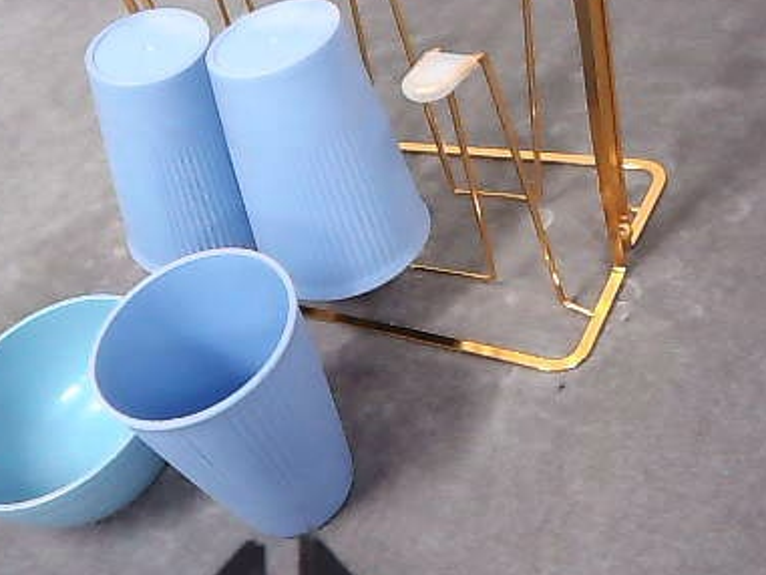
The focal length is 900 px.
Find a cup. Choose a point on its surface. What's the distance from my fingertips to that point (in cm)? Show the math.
Where the fingertips would meet: pixel (284, 570), depth ≈ 12.3 cm
Cup: pixel (206, 360), depth ≈ 37.7 cm
Ahead = object depth - fingertip depth = 37.7 - 12.3 = 25.4 cm
Right of the fingertips ≈ -3.1 cm
Down from the fingertips ≈ -2.6 cm
Distance = √(ahead² + right² + down²) = √(25.4² + (-3.1)² + (-2.6)²) = 25.7 cm
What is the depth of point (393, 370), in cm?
42.2
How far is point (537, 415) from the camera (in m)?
0.378
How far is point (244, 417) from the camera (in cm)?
30.6
